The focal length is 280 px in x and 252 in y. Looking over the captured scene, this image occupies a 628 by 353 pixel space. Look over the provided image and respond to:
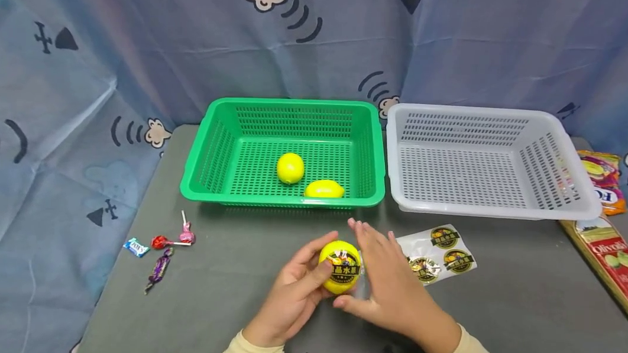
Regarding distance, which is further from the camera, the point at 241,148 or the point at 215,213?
the point at 241,148

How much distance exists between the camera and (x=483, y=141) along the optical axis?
618 mm

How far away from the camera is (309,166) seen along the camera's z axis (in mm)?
628

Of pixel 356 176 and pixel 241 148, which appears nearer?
pixel 356 176

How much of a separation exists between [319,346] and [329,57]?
56.4 centimetres

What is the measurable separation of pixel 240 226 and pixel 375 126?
1.122 feet

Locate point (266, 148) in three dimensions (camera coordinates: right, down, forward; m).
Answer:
(-0.109, -0.072, 0.664)

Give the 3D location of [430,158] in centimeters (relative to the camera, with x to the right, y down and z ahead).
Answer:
(25.7, -4.4, 61.4)

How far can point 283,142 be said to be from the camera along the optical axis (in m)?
0.676

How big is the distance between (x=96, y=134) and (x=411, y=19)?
1.880ft

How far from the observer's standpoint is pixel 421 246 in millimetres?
574

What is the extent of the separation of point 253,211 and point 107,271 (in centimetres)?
27.3

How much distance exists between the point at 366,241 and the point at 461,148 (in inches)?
15.26

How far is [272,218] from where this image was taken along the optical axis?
1.882 ft

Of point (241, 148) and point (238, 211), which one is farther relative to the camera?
point (241, 148)

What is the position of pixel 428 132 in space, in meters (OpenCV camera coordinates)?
(0.249, -0.106, 0.609)

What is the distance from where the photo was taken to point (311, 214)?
0.574m

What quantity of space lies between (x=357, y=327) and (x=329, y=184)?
280 millimetres

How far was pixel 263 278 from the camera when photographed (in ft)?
1.647

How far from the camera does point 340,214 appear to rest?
1.862 ft

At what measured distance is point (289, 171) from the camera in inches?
22.66
